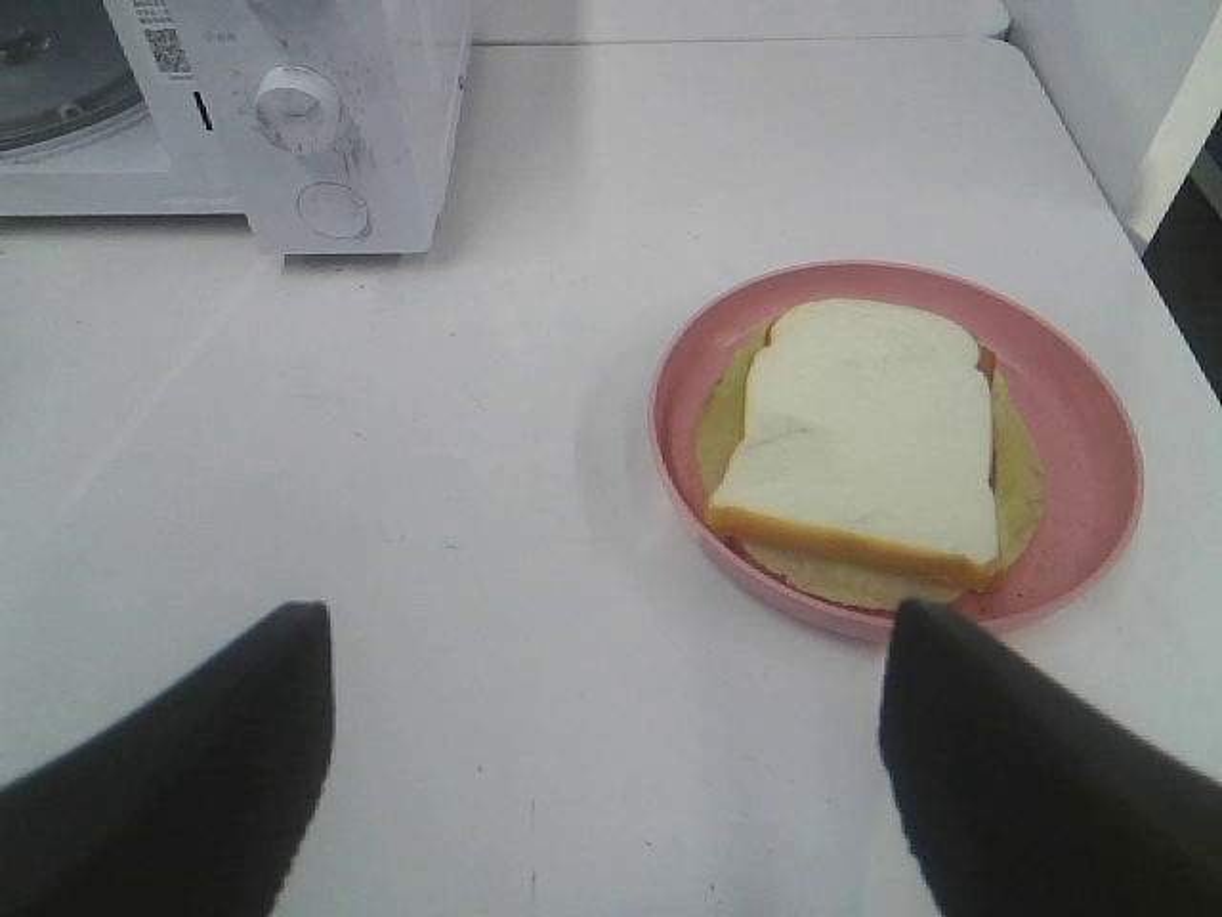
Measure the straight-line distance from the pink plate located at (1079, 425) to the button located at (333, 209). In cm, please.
approx. 38 cm
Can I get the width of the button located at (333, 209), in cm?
approx. 4 cm
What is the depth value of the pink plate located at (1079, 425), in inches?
approx. 17 in
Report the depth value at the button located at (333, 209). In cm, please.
approx. 49 cm
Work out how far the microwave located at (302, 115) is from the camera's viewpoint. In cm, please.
approx. 43 cm
